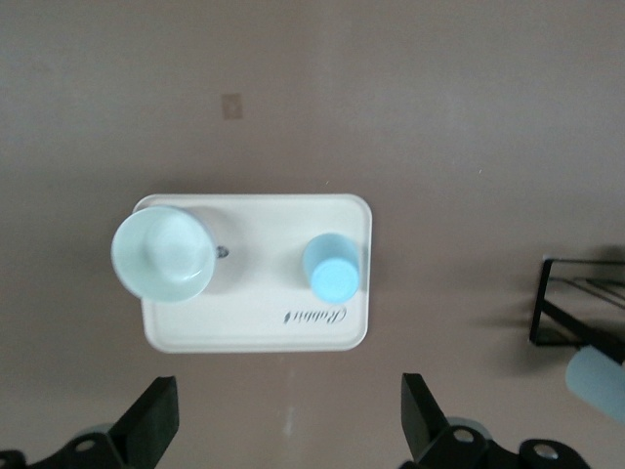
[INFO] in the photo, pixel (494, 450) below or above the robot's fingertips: Below.
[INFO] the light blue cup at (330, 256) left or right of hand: Right.
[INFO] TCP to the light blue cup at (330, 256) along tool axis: 264 mm.
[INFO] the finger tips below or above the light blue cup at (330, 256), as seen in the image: Below.
